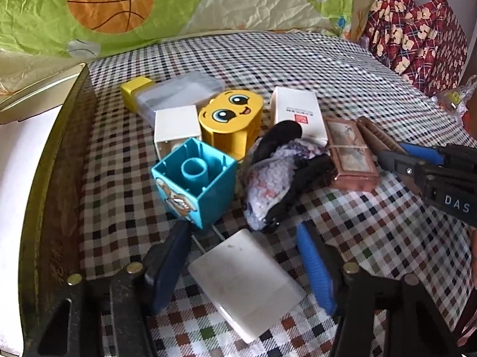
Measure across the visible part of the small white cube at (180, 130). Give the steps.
Physical span ~ 3.2 cm
Edge pixels: (153, 136), (200, 126)
Apparent span = sqrt((200 - 153)**2 + (136 - 126)**2) = 48 px
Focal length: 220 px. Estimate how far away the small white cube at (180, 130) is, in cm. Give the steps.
Distance from the camera = focal length * physical span / apparent span = 220 * 3.2 / 48 = 14.7 cm
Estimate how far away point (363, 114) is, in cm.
23.5
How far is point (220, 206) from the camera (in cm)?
12.1
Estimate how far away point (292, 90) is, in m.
0.197
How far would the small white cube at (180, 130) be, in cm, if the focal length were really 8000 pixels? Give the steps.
Distance from the camera = focal length * physical span / apparent span = 8000 * 3.2 / 48 = 533.3 cm
